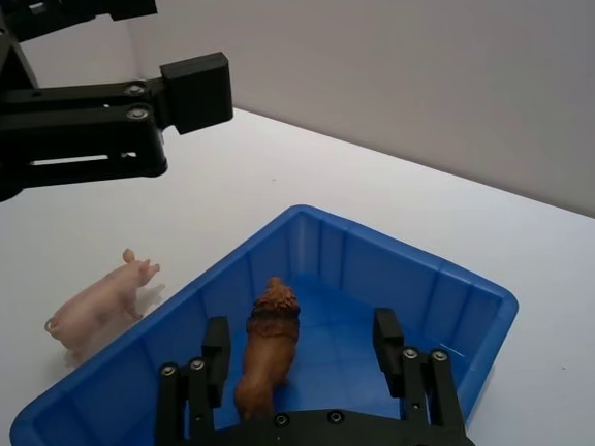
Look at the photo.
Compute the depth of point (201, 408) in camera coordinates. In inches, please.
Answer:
It's 5.1 in away.
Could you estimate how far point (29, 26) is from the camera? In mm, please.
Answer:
It's about 145 mm away.
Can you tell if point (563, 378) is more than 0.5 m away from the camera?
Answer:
No
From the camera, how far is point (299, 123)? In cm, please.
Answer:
About 61.6 cm.
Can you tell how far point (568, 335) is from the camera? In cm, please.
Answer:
About 32.3 cm from the camera.
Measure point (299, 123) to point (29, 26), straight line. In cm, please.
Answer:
The distance is about 48.8 cm.
